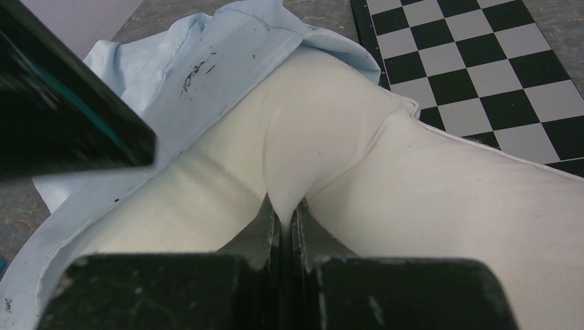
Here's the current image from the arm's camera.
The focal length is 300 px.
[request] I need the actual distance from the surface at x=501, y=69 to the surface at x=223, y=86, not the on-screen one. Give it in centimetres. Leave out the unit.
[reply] 25.9
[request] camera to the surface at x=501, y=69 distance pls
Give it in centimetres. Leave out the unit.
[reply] 27.2
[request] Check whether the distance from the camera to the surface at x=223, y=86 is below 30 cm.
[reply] Yes
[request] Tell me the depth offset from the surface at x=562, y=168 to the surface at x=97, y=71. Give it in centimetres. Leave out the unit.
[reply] 25.0
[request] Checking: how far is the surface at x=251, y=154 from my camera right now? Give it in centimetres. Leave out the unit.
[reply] 15.4
